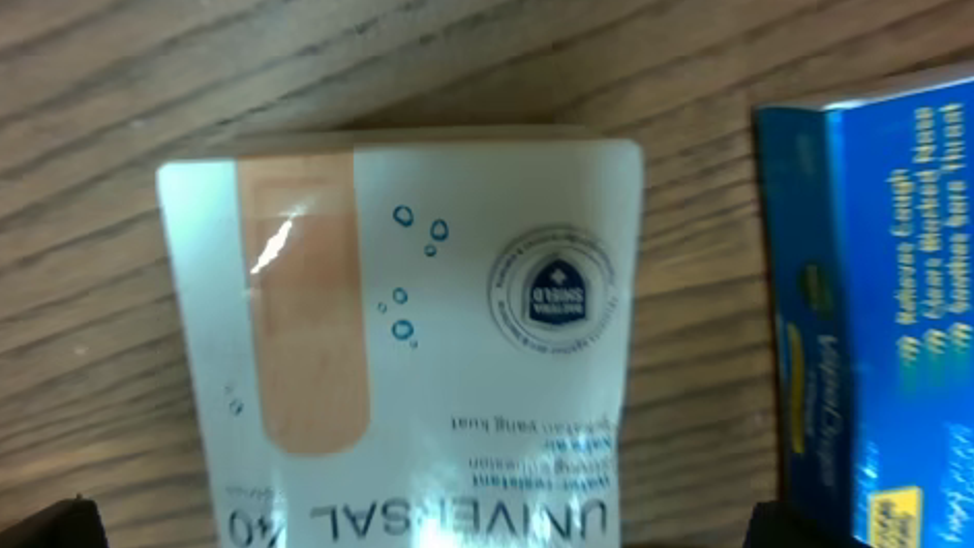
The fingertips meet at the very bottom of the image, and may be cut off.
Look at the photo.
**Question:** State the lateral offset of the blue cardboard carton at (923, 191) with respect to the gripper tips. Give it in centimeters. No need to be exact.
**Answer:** 9 right

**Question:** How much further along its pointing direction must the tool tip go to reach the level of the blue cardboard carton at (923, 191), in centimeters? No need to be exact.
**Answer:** 4

